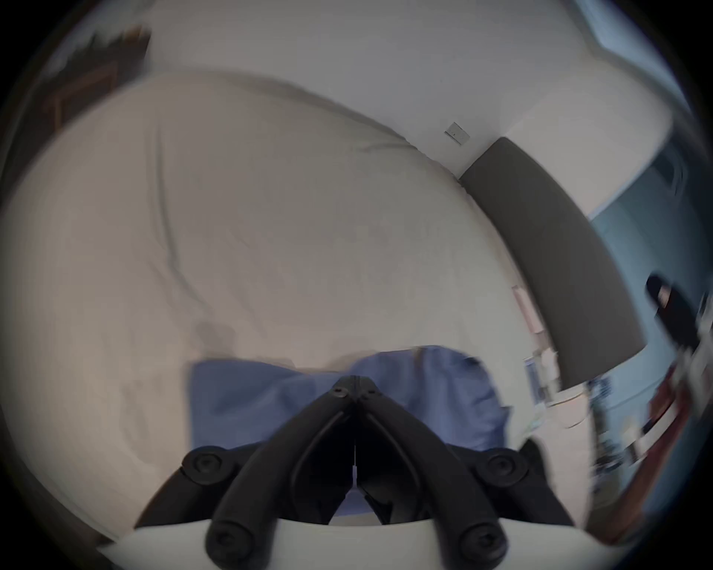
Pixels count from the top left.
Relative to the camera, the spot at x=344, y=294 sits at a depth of 28 cm.
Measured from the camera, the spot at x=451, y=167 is 128 cm away.
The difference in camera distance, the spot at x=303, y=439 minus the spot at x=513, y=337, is -44 cm.
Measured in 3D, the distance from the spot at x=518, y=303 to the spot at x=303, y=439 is 90 cm.
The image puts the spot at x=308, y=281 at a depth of 26 cm.
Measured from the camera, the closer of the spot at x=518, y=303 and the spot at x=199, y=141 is the spot at x=199, y=141.
